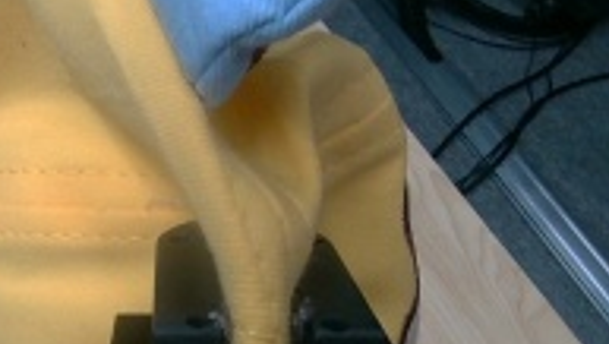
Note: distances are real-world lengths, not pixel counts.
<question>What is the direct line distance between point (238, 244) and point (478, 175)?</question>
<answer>Measured point to point, point (238, 244) and point (478, 175) are 1.37 m apart.</answer>
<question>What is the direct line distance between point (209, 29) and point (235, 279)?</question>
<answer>Measured point to point, point (209, 29) and point (235, 279) are 0.03 m apart.</answer>
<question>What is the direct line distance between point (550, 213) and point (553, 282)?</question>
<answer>Measured point to point, point (550, 213) and point (553, 282) are 0.15 m apart.</answer>
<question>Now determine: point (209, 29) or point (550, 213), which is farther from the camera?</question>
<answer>From the camera's viewpoint, the farther of point (209, 29) and point (550, 213) is point (550, 213).</answer>
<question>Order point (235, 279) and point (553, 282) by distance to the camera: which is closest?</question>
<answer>Between point (235, 279) and point (553, 282), the one more in the foreground is point (235, 279).</answer>
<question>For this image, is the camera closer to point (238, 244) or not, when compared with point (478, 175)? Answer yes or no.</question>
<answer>Yes.</answer>
